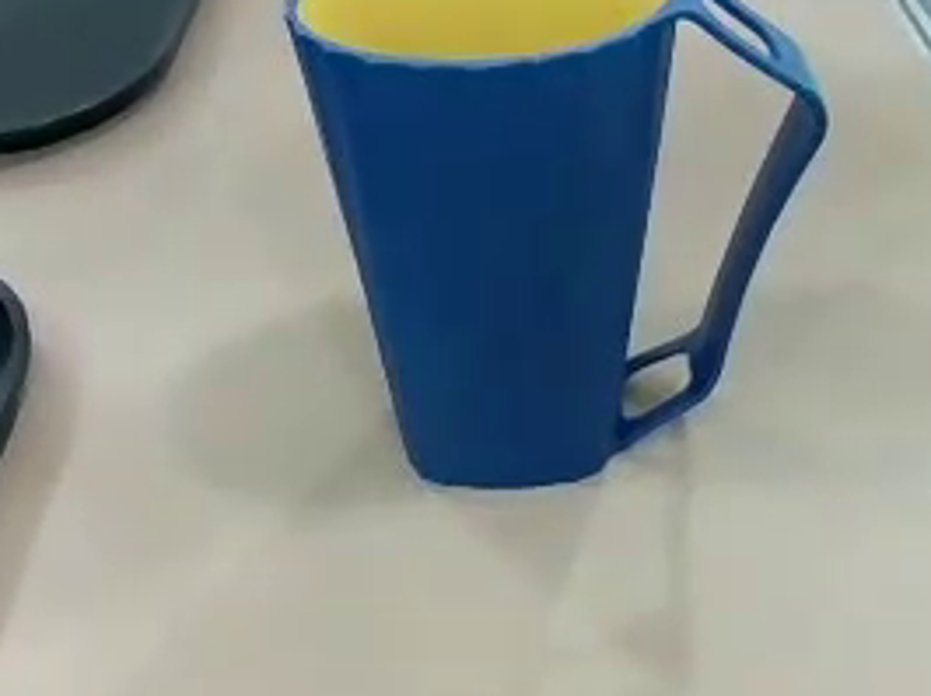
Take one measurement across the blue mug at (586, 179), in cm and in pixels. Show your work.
Real size ≈ 10.2 cm
Opposite edges: (352, 243), (825, 114)
Apparent size = √((825 - 352)² + (243 - 114)²) = 490 px
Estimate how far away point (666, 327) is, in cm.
34.3
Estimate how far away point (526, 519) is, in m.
0.29
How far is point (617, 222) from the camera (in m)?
0.25
